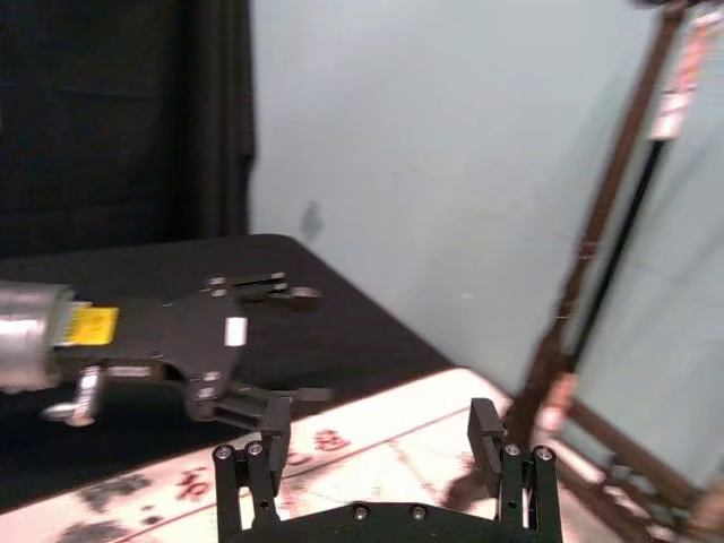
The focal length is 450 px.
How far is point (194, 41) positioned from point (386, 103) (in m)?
0.417

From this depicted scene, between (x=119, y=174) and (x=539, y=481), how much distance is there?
2.645ft

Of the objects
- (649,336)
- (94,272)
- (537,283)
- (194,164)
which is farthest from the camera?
(194,164)

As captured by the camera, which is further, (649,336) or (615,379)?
(615,379)

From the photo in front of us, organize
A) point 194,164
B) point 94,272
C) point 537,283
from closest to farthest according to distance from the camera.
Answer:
point 537,283 → point 94,272 → point 194,164

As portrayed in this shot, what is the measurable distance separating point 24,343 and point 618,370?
0.408 m

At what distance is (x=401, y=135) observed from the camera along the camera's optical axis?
551 mm

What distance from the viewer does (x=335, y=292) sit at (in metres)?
0.593

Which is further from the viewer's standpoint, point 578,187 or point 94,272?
point 94,272

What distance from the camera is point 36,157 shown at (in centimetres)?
66.6

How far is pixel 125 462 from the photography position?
321mm

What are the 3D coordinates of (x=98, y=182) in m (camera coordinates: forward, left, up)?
(0.734, 0.432, 0.148)

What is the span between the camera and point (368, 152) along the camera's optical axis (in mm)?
616

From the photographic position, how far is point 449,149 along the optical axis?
1.594 ft

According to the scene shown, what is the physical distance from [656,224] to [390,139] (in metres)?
0.331

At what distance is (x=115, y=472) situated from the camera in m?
0.312

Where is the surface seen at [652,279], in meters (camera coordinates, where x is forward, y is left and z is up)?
(0.330, -0.218, -0.006)

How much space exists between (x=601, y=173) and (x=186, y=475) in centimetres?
38.8

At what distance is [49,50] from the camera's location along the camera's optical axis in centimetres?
63.1

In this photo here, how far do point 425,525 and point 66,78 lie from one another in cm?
79.4

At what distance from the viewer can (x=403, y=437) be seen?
36.8 cm

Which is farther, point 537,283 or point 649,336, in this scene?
point 537,283

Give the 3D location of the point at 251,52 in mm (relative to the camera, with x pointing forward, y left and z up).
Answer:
(850, 207, 422)
